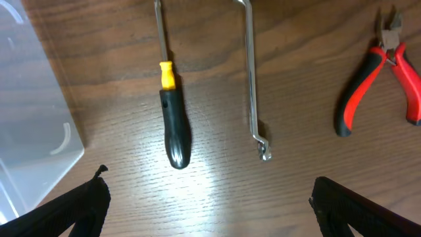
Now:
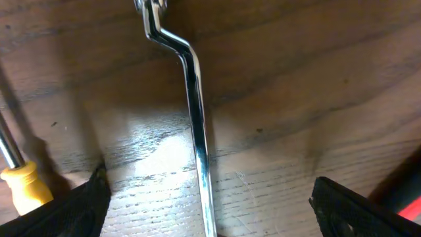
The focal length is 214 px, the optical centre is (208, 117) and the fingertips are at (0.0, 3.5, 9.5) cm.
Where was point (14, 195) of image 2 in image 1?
[162, 74]
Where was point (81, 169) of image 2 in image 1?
[187, 70]
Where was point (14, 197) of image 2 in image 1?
[162, 76]
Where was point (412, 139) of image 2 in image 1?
[357, 55]
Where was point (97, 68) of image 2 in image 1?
[204, 17]
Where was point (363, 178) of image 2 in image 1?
[334, 80]
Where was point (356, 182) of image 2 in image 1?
[331, 83]
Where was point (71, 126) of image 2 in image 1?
[187, 46]
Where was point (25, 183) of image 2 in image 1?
[168, 68]
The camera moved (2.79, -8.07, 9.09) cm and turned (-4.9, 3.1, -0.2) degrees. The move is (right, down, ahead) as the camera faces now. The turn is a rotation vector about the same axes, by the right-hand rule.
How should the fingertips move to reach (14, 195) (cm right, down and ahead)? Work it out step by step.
In image 1: (162, 74)
Lens distortion: small
Corrected for the turn = (162, 74) rotated by (4.9, -3.1, 0.2) degrees = (149, 54)
Parallax in y = 54 - 195 = -141 px
Pixels from centre = 54 - 117 = -63 px
Depth = (focal length × move down - pixels from centre × move ahead) / parallax = (214 × (-8.07) - (-63) × 9.09) / (-141) = (-1726.98 - (-572.67)) / (-141) = -1154.31 / (-141) = 8.2 cm
Right of the camera = (x - centre x) × depth / focal length = (14 - 208) × 8.2 / 214 = -7.4 cm
Down from the camera = (y - centre y) × depth / focal length = (195 - 117) × 8.2 / 214 = 3.0 cm
Offset = (right, down, depth) - fingertips = (-7.4, 3.0, 8.2) - (0.0, 3.5, 9.5) = (-7.4, -0.5, -1.3) cm
Would closing now pinch that exact spot? no
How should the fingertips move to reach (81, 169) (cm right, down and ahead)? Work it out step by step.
In image 1: (187, 70)
Lens distortion: small
Corrected for the turn = (187, 70) rotated by (4.9, -3.1, 0.2) degrees = (175, 50)
Parallax in y = 50 - 169 = -119 px
Pixels from centre = 50 - 117 = -67 px
Depth = (focal length × move down - pixels from centre × move ahead) / parallax = (214 × (-8.07) - (-67) × 9.09) / (-119) = (-1726.98 - (-609.03)) / (-119) = -1117.95 / (-119) = 9.4 cm
Right of the camera = (x - centre x) × depth / focal length = (81 - 208) × 9.4 / 214 = -5.6 cm
Down from the camera = (y - centre y) × depth / focal length = (169 - 117) × 9.4 / 214 = 2.3 cm
Offset = (right, down, depth) - fingertips = (-5.6, 2.3, 9.4) - (0.0, 3.5, 9.5) = (-5.6, -1.2, -0.1) cm
Would closing now pinch that exact spot? no
